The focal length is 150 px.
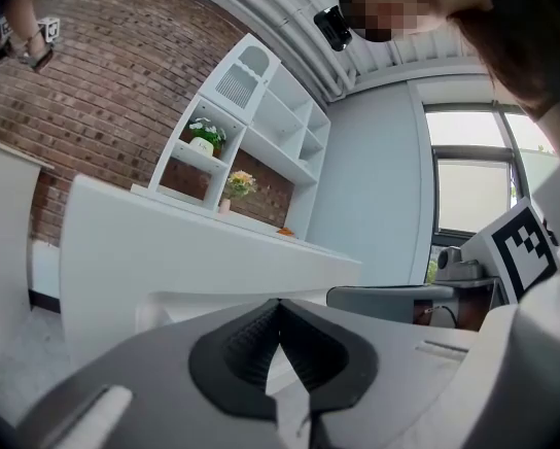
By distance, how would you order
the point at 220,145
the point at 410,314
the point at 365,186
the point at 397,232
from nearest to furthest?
the point at 410,314
the point at 220,145
the point at 397,232
the point at 365,186

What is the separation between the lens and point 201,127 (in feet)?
1.95

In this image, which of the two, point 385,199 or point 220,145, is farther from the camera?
point 385,199

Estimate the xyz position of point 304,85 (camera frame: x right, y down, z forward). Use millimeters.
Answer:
(283, -1608, 1441)

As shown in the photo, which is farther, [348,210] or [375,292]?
[348,210]

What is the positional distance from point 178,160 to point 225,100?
428 mm

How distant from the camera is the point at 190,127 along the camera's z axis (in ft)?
1.90

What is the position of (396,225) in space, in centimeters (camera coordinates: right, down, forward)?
(87.1, 0.4, 100.5)

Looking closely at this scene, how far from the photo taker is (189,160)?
27.14 inches

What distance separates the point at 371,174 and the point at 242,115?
113.4cm

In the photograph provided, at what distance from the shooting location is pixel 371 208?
1.16 metres

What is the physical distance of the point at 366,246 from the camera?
111.8 cm

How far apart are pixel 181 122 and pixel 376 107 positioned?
188.3 cm

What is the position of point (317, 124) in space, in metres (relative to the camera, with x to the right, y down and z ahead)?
(0.354, -0.946, 1.296)

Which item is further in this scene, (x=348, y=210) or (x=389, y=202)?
(x=348, y=210)

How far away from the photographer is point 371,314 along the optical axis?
10.2cm

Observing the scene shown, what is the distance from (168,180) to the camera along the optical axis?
29.26 inches

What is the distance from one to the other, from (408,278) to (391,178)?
2.586 feet

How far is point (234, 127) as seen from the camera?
0.72 m

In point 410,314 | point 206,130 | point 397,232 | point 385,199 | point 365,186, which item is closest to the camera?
point 410,314

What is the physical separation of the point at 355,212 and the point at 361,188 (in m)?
0.22

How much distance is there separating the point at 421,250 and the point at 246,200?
1.31m

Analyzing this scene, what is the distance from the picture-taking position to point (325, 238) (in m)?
1.37
